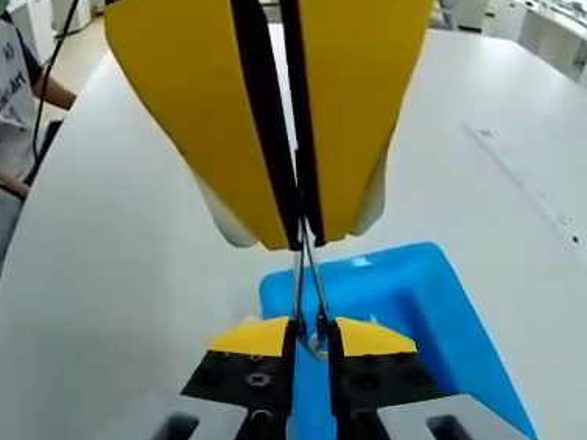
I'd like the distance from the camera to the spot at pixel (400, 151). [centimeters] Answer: Approximately 36.1cm.
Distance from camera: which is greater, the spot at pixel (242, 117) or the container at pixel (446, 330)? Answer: The container at pixel (446, 330), it's more distant.
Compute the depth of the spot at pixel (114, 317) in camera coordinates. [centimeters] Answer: Roughly 21.9cm from the viewpoint.
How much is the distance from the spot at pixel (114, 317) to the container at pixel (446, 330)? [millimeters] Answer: Straight line: 238mm.
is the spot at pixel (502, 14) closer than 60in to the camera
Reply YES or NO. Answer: NO
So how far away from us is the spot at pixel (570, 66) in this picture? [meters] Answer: It's roughly 1.932m from the lens.
